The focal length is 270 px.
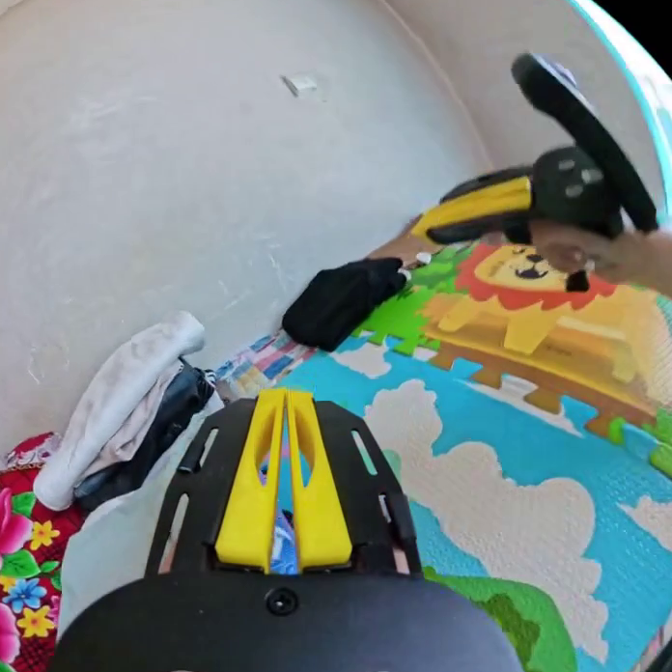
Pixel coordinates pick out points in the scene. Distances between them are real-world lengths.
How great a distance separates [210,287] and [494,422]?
897 millimetres

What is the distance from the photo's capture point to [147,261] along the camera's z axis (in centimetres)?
74.1

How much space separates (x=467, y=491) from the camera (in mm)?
243

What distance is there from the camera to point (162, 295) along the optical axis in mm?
786

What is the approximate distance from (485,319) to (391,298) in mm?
307

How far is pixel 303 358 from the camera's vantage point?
73.1 cm

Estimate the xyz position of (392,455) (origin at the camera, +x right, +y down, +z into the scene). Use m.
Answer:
(0.084, 0.163, 0.356)

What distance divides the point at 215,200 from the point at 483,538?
1077 mm

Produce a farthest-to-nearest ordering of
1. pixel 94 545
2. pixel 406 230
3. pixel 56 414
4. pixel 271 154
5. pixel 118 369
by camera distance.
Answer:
pixel 406 230
pixel 271 154
pixel 56 414
pixel 118 369
pixel 94 545

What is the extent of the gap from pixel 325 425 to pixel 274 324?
0.977 meters

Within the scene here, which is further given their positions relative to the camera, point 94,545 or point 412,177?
point 412,177

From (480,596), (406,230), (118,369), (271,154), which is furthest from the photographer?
(406,230)

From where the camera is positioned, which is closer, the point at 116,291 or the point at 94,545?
the point at 94,545

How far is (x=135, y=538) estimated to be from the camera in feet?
0.777

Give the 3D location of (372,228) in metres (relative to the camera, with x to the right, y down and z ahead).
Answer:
(0.175, -0.495, 1.224)

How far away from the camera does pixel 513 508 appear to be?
0.206 metres

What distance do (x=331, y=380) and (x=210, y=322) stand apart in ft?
1.821

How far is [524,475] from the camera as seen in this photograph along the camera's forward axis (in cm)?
22.9

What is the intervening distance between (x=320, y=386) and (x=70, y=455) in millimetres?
563

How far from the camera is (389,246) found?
120.0 cm

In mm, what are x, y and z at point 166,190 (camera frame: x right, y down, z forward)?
(-533, -516, 738)

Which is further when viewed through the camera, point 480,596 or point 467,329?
point 467,329

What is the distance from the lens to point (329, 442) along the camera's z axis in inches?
3.47
